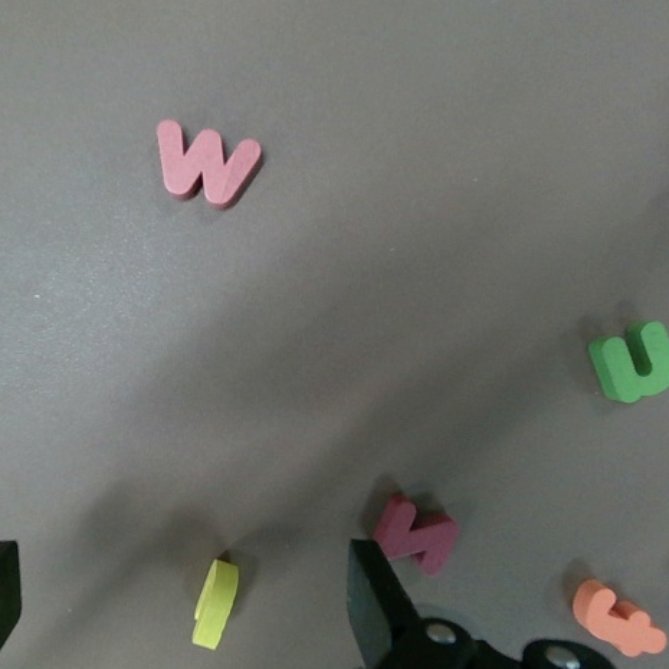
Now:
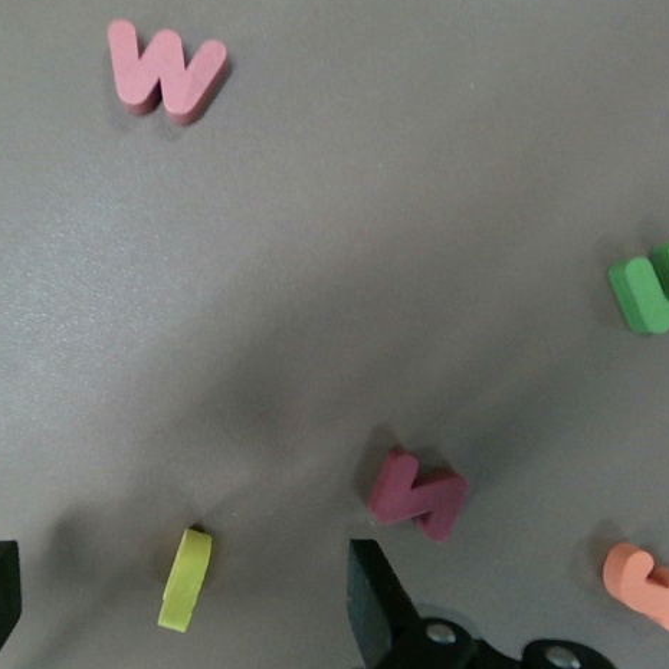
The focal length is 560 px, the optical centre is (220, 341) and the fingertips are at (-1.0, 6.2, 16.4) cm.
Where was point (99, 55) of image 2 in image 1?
[150, 150]
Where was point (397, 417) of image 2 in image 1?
[399, 467]
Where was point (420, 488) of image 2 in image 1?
[417, 530]
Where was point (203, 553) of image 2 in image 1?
[231, 583]
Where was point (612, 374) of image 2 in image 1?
[587, 434]
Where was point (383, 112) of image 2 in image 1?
[396, 202]
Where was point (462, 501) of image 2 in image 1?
[453, 542]
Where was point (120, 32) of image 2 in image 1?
[168, 131]
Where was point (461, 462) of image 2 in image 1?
[453, 507]
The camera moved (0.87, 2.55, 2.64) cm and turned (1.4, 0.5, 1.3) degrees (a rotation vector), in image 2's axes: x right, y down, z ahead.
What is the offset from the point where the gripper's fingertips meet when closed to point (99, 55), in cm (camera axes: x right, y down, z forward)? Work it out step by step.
In image 1: (150, 150)
Lens distortion: small
Corrected for the turn = (150, 150) rotated by (-1.4, -0.5, -1.3) degrees = (141, 167)
Shift in y = 167 − 55 = 112 px
Pixels from centre = 167 − 341 = -174 px
Depth = (focal length × move down − pixels from centre × move ahead) ÷ shift = (560 × 2.55 − (-174) × 2.64) ÷ 112 = (1428 − (-459.36)) ÷ 112 = 1887.36 ÷ 112 = 16.9 cm
Right of the camera = (x − centre x) × depth ÷ focal length = (99 − 220) × 16.9 ÷ 560 = -3.7 cm
Down from the camera = (y − centre y) × depth ÷ focal length = (55 − 341) × 16.9 ÷ 560 = -8.6 cm
From the fingertips = (right, down, depth) − fingertips = (-3.7, -8.6, 16.9) − (-1.0, 6.2, 16.4) = (-2.7, -14.8, 0.5) cm
Would the fingertips close on that exact spot? no
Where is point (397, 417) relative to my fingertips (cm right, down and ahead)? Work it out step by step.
In image 1: (399, 467)
Lens distortion: small
Corrected for the turn = (399, 467) rotated by (-1.4, -0.5, -1.3) degrees = (398, 477)
Shift in y = 477 − 417 = 60 px
Pixels from centre = 477 − 341 = 136 px
Depth = (focal length × move down − pixels from centre × move ahead) ÷ shift = (560 × 2.55 − 136 × 2.64) ÷ 60 = (1428 − 359.04) ÷ 60 = 1068.96 ÷ 60 = 17.8 cm
Right of the camera = (x − centre x) × depth ÷ focal length = (397 − 220) × 17.8 ÷ 560 = 5.6 cm
Down from the camera = (y − centre y) × depth ÷ focal length = (417 − 341) × 17.8 ÷ 560 = 2.4 cm
From the fingertips = (right, down, depth) − fingertips = (5.6, 2.4, 17.8) − (-1.0, 6.2, 16.4) = (6.6, -3.8, 1.4) cm
Would the fingertips close on that exact spot? no
